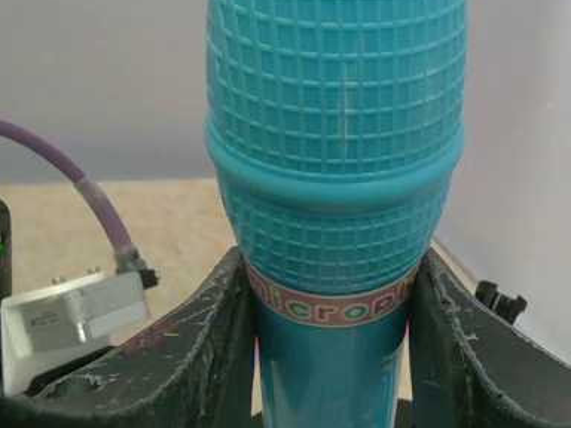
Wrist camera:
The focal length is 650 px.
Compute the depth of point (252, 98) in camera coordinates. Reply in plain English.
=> Approximately 3.6 inches.
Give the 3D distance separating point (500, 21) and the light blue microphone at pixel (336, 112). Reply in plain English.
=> That's roughly 32.9 inches.
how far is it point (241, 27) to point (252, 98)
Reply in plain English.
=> That's roughly 0.4 inches.
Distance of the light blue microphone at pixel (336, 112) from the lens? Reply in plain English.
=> Its depth is about 3.5 inches.
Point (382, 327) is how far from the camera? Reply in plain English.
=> Somewhere near 4.8 inches.
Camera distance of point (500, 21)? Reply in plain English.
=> About 32.9 inches from the camera.
